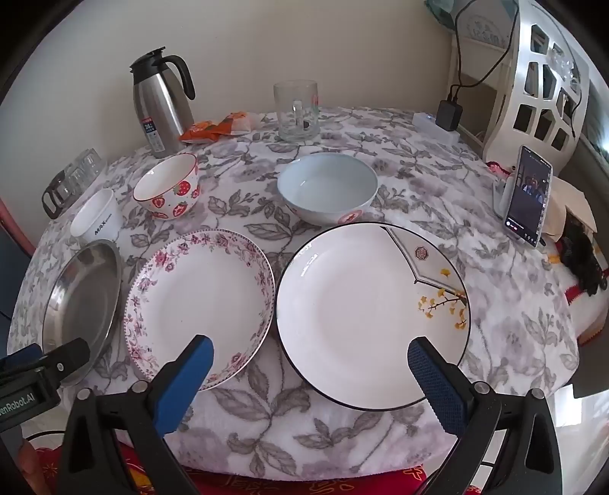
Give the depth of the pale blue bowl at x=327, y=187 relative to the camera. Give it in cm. ~28.2 cm.
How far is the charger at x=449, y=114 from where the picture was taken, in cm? ~34.4 cm.
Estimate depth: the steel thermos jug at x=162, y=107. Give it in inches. ~13.5 in.
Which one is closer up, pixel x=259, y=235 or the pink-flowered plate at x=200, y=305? The pink-flowered plate at x=200, y=305.
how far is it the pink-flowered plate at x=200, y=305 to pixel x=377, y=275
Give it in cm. ~18.9 cm.
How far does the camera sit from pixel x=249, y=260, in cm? ~24.2 cm.
